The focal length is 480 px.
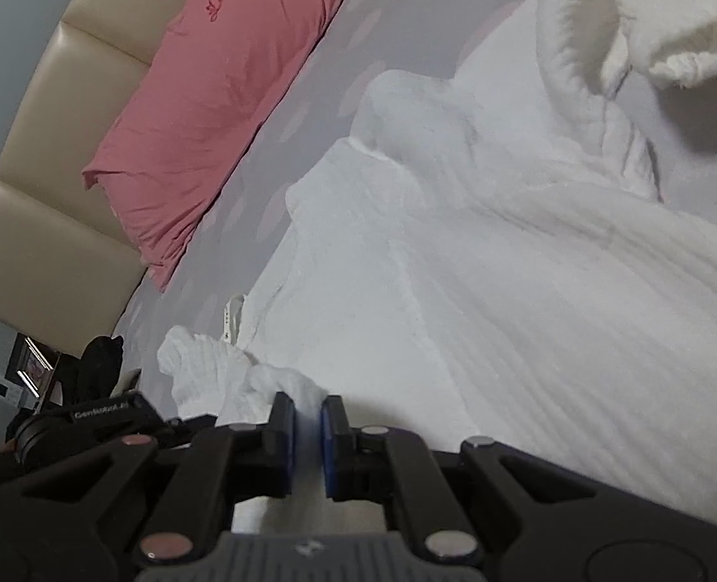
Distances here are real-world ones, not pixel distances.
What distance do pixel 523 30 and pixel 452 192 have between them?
0.109 m

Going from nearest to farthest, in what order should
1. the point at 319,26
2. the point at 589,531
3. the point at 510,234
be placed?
1. the point at 589,531
2. the point at 510,234
3. the point at 319,26

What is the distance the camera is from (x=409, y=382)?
0.185 meters

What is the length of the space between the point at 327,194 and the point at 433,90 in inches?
4.35

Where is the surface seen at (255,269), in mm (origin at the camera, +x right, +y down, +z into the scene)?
(-92, -19, 426)

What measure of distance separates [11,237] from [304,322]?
1.225m

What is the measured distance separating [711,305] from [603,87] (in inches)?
4.05

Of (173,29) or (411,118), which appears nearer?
(411,118)

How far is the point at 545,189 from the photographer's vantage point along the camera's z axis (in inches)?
6.43

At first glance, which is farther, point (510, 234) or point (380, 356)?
point (380, 356)

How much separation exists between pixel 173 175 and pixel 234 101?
0.187 metres

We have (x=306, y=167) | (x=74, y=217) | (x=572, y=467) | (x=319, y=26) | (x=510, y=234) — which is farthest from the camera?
(x=74, y=217)

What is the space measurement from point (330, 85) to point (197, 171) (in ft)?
1.398

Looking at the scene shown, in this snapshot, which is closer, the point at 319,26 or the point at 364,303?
the point at 364,303

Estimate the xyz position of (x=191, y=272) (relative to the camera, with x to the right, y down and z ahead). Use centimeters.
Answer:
(-25.2, -2.8, 70.2)

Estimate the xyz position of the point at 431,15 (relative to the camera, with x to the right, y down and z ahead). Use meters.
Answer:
(0.065, -0.227, 0.353)

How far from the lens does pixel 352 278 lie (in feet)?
0.869

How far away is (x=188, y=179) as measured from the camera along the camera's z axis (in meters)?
0.857

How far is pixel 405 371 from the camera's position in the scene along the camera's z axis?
0.625ft

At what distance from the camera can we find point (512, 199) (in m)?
0.176

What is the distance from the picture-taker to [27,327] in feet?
4.040

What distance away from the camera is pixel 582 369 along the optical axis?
12.5cm

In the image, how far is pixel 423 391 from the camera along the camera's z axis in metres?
0.175
